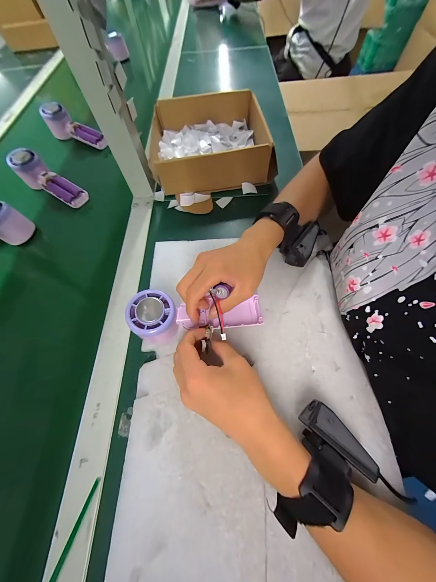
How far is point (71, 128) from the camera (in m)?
0.480
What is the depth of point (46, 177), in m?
0.410
